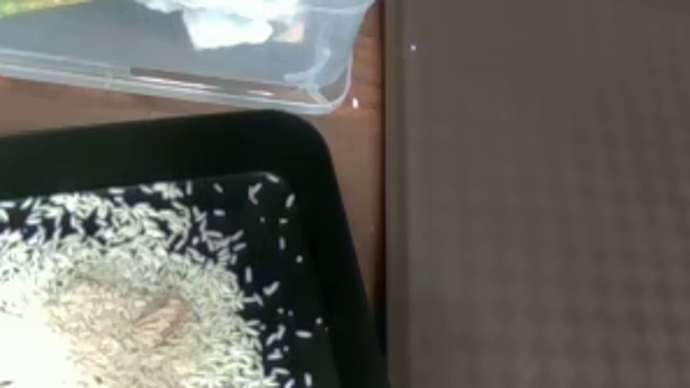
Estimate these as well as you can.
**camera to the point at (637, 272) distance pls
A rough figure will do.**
Roughly 0.38 meters.

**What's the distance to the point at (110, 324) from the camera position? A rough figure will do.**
Estimated at 0.31 meters.

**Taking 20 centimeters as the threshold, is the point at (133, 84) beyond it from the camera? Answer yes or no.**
yes

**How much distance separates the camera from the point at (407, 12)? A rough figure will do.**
Somewhere near 0.43 meters.

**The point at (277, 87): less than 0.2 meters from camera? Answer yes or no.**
no

